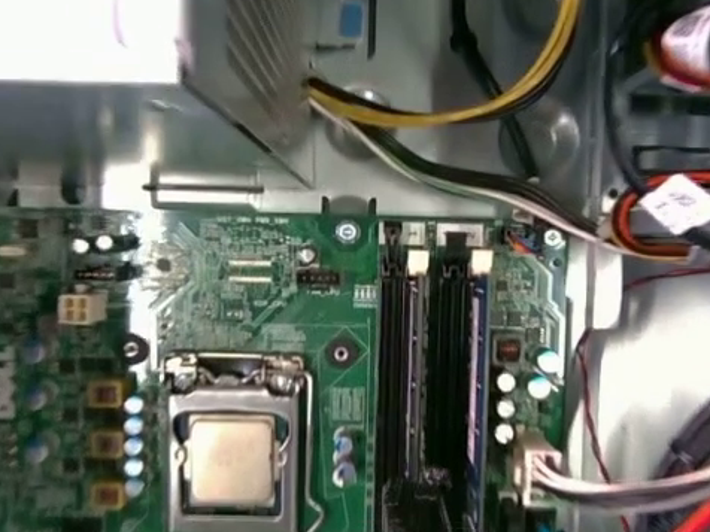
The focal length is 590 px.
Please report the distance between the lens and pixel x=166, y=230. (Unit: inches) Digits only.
8.4

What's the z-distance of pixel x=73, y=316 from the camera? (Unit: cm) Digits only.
20.6

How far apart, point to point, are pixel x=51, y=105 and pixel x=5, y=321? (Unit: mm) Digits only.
164

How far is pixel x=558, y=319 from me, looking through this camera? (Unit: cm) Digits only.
21.0

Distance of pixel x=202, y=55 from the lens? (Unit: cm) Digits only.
7.4

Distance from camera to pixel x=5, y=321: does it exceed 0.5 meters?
No

